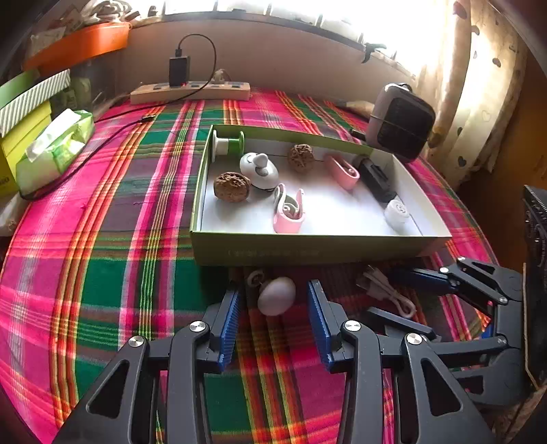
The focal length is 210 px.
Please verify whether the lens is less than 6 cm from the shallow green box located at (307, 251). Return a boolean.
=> False
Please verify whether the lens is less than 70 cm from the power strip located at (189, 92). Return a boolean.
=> True
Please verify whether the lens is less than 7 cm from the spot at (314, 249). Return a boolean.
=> False
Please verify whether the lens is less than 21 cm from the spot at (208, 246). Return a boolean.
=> True
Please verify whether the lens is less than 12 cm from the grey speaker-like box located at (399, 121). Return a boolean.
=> False
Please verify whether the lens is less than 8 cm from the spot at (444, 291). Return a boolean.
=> False
